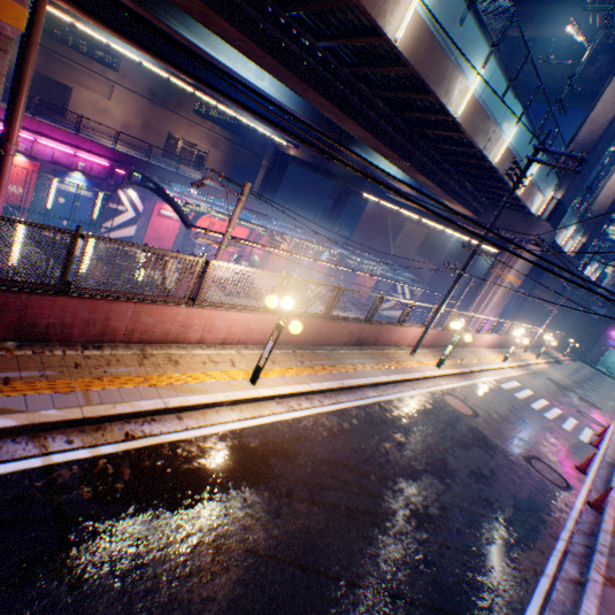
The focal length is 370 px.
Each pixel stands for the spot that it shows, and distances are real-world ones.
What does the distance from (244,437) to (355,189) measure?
34251mm

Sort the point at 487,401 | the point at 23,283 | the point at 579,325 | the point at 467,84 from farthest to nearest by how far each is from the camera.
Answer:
the point at 579,325 > the point at 487,401 > the point at 467,84 > the point at 23,283

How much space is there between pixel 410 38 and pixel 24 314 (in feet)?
41.8

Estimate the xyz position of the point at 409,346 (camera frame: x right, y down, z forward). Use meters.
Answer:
(4.75, 1.81, 17.61)

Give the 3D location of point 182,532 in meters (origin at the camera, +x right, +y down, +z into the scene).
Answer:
(-1.70, 3.02, 4.96)

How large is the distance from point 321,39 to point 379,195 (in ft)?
78.3

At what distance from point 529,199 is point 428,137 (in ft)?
30.5

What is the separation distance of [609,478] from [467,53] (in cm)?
1637

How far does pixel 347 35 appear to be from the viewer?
39.1 ft

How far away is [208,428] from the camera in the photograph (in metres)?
6.95

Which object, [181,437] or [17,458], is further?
[181,437]

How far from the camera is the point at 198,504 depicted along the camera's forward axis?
5.45 m

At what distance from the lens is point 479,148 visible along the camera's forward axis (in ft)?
55.9

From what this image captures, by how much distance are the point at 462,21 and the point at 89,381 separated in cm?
1520

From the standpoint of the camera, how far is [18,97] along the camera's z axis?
6109 millimetres

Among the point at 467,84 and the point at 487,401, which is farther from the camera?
the point at 487,401

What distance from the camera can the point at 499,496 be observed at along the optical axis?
968 centimetres

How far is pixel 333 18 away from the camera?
11.4m

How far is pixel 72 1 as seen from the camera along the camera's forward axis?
9.17 ft

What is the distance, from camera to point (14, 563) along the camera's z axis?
3.81 metres

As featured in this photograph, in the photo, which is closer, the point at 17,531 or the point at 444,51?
the point at 17,531

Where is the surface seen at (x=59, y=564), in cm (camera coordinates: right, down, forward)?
(-273, 282, 399)

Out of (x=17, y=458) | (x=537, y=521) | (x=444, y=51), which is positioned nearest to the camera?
(x=17, y=458)
